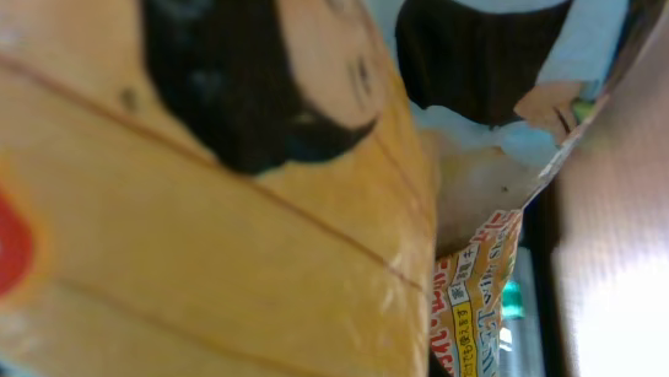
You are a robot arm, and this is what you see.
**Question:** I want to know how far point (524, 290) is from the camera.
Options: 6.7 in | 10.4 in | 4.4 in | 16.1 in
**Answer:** 10.4 in

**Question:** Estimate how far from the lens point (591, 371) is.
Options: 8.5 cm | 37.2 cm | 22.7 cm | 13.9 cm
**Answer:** 22.7 cm

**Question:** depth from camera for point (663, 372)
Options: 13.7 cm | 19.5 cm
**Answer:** 19.5 cm

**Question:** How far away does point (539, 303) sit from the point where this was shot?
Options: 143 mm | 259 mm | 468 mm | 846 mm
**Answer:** 259 mm

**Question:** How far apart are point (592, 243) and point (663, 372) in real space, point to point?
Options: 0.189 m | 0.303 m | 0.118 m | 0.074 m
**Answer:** 0.074 m

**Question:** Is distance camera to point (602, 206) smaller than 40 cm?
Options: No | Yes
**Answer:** Yes

